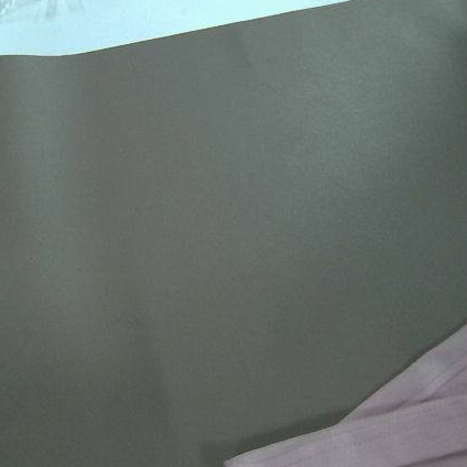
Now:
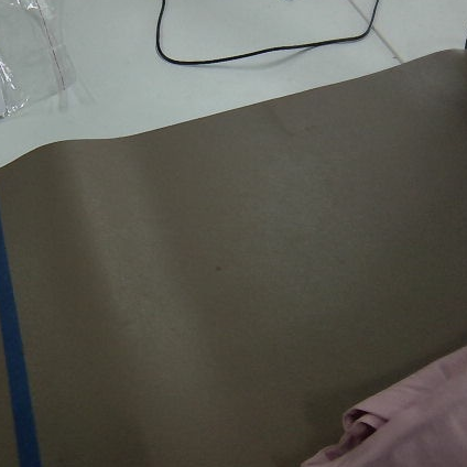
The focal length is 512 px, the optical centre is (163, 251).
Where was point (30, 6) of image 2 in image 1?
out of view
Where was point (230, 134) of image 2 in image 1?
[184, 61]
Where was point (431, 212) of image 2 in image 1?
[383, 168]
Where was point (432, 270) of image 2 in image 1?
[365, 234]
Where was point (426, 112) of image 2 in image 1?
[413, 49]
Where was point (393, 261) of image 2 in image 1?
[325, 220]
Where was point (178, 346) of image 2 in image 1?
[80, 286]
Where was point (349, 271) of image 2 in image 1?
[274, 226]
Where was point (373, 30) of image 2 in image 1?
out of view
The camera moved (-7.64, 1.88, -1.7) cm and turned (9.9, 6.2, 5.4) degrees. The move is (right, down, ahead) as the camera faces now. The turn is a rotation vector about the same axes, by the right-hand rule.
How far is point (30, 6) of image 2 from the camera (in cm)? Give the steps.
Same point in image 1: out of view, so can't triangulate
Depth ≈ 59.5 cm
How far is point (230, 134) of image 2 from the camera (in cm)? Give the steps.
Same point in image 1: (184, 61)
Lens distortion: small
With the camera's turn undone = (184, 61) rotated by (-9.9, -6.2, -5.4) degrees = (116, 157)
Disparity in x = 116 − 230 = -114 px
Pixels from centre = 116 − 163 = -47 px
Depth = (focal length × move right − pixels from centre × move ahead) / disparity = (512 × (-7.64) − (-47) × (-1.7)) / (-114) = (-3911.68 − 79.9) / (-114) = -3991.58 / (-114) = 35.0 cm
